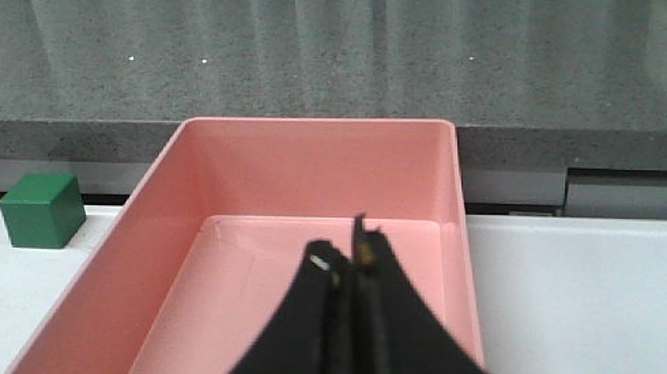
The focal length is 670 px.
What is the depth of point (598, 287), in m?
0.532
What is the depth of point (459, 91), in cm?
65.8
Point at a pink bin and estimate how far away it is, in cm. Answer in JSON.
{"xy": [193, 267], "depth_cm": 56.5}
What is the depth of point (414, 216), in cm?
61.3
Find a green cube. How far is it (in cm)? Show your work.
Position in the image: (42, 210)
Edges: (42, 173), (42, 246)
Size in the image = 246 - 173 = 73 px
Real size ≈ 6.6 cm
Distance = focal length × real size / size in the image = 670 × 6.6 / 73 = 60.6 cm
